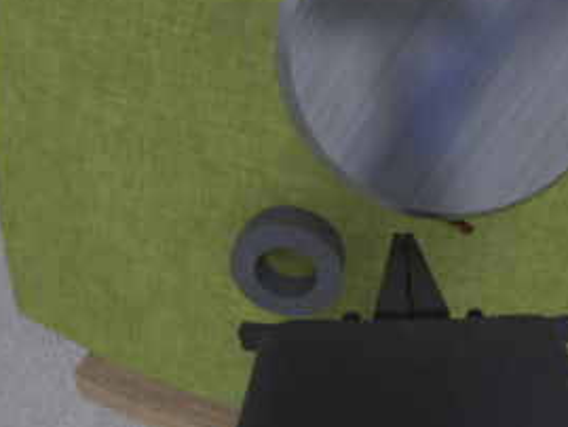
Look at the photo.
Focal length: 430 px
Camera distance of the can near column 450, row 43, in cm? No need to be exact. 7 cm
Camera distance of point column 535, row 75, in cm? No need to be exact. 7 cm
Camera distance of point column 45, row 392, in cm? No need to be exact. 218 cm
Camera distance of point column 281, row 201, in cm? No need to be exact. 22 cm
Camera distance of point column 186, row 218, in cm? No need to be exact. 24 cm
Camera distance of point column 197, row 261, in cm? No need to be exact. 25 cm
